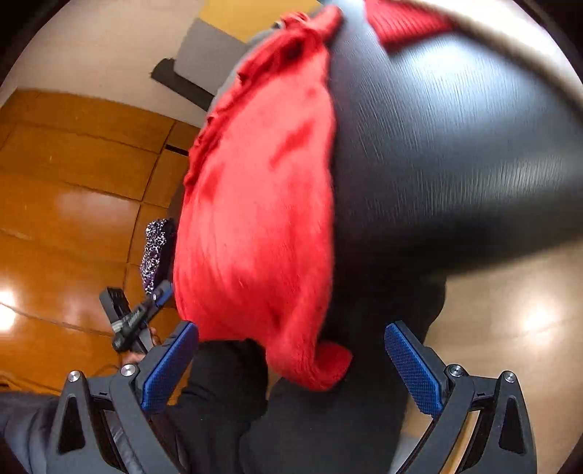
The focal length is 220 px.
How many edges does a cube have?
12 edges
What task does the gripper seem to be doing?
Handling a red cloth
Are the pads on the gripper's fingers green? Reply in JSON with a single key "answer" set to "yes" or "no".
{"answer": "no"}
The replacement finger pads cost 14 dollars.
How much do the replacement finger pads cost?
14 dollars
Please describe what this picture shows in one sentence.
A gripper with blue pads on its fingers is next to a long piece of red cloth lying over a smooth black surface, with brown wooden panels off to one side.
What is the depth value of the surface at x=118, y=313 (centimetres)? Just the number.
31.7
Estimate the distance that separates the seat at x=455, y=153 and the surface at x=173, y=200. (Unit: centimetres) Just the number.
104.5
